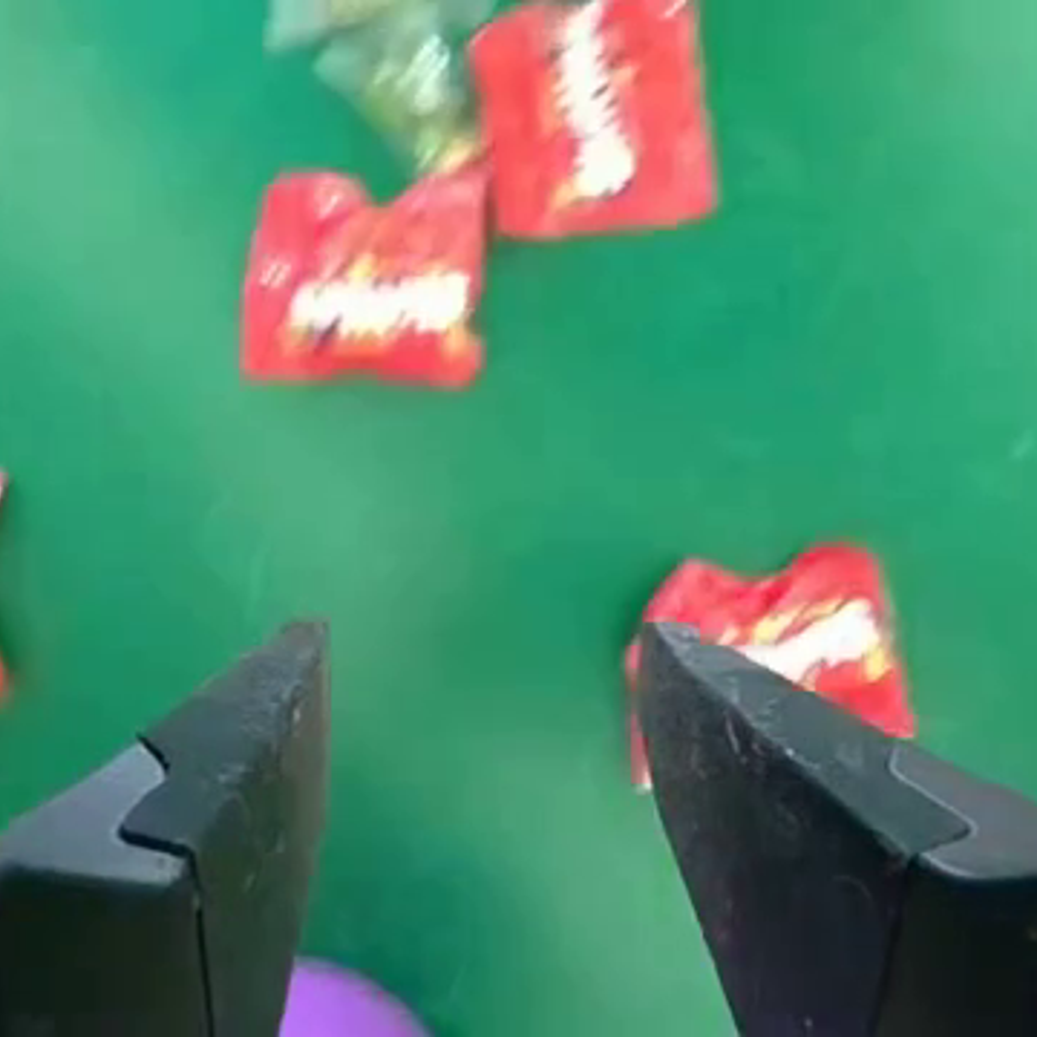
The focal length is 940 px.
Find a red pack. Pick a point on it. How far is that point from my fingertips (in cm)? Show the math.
Where the fingertips would meet: pixel (506, 670), depth ≈ 10.9 cm
Red pack: pixel (586, 67), depth ≈ 30.7 cm
Forward = object depth - fingertip depth = 30.7 - 10.9 = 19.8 cm
Right of the fingertips ≈ 4.6 cm
Down from the fingertips ≈ -16.4 cm
Straight-line distance = sqrt(forward^2 + right^2 + down^2) = sqrt(19.8^2 + 4.6^2 + (-16.4)^2) = 26.1 cm
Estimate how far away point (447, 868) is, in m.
0.31
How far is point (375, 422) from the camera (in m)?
0.32
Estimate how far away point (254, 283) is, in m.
0.33
